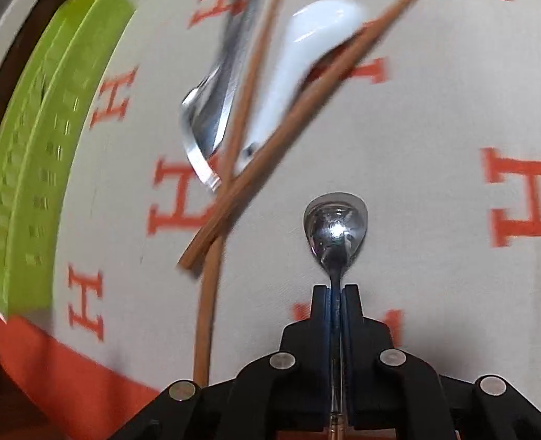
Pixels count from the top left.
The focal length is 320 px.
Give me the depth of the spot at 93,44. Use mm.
From the viewpoint of this photo, the spot at 93,44 is 215 mm away.
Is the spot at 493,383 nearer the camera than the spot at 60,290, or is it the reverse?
Comparing the spot at 493,383 and the spot at 60,290, the smaller distance from the camera belongs to the spot at 493,383.
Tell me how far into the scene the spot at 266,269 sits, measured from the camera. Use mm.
The spot at 266,269 has a depth from the camera of 143 mm.
